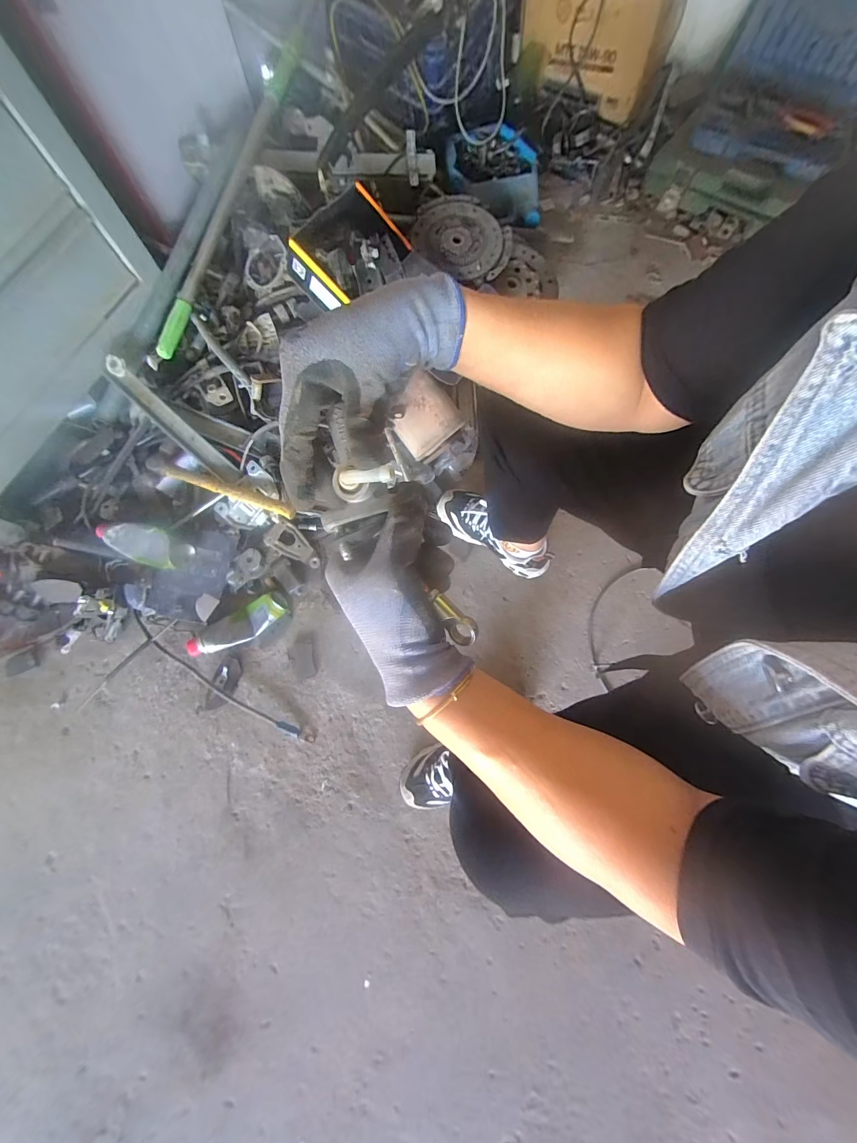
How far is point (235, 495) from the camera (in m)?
0.77
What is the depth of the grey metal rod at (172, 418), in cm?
78.5
